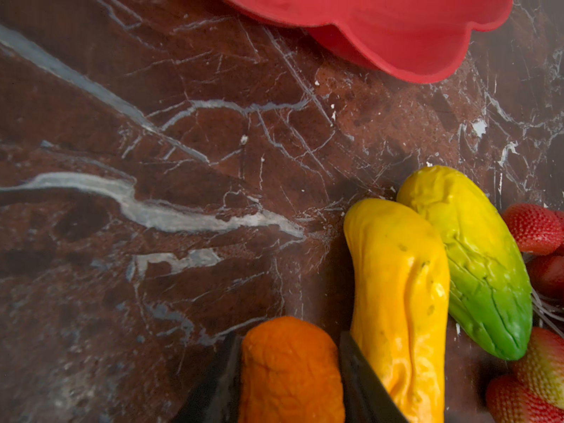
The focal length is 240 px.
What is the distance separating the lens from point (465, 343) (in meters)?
0.17

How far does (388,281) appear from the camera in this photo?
103 mm

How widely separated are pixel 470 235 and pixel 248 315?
118mm

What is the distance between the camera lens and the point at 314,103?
0.14 m

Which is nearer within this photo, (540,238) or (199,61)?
(199,61)

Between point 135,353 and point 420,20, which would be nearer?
point 135,353

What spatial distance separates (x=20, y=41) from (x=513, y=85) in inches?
14.29

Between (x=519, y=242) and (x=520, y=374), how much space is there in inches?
3.33

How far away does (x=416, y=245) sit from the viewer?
103 mm

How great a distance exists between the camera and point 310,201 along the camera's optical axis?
13.4 centimetres

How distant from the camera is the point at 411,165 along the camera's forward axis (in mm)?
166

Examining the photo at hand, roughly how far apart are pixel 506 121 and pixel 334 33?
0.23 m

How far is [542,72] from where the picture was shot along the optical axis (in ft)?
0.84

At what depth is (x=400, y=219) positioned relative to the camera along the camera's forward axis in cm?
10.9

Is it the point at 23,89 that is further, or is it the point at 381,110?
the point at 381,110

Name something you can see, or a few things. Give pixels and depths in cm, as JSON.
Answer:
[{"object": "little orange", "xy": [290, 370], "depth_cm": 7.9}]

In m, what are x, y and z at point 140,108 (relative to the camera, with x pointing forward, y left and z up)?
(0.107, 0.062, 0.042)

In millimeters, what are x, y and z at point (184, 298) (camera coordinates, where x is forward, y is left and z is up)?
(107, 43, -36)
